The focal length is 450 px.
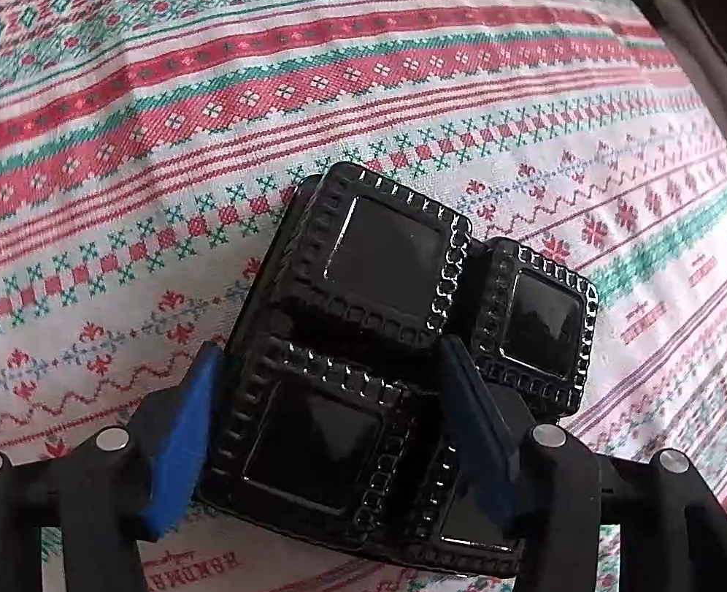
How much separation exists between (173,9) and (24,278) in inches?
5.05

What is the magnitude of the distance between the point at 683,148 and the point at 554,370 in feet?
0.718

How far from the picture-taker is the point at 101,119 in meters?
0.138

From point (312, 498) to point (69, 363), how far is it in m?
0.089

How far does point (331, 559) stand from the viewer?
12.8cm

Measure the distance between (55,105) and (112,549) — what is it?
163 mm

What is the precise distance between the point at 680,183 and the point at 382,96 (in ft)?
0.630

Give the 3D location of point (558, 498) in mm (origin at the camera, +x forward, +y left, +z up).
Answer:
(63, -32, -34)

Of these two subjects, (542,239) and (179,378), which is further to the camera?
(542,239)

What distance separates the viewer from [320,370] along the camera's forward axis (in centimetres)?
10.6

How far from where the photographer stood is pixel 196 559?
4.75 inches

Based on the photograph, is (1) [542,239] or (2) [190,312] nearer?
(2) [190,312]

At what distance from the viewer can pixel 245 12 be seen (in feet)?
0.527

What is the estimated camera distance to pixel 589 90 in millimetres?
208

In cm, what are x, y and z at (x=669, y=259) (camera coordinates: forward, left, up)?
(19.7, -16.2, 1.4)

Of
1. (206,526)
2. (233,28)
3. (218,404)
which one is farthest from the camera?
(233,28)

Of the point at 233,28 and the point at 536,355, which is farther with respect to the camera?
the point at 233,28

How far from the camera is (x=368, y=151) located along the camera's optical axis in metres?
0.162

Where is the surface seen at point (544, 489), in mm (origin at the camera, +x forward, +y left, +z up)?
(67, -31, -33)

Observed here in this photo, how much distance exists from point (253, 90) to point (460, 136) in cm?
8.5

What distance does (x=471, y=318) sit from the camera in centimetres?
12.4

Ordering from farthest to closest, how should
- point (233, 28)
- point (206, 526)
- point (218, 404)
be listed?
point (233, 28)
point (206, 526)
point (218, 404)

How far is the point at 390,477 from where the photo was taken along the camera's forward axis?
10.5cm
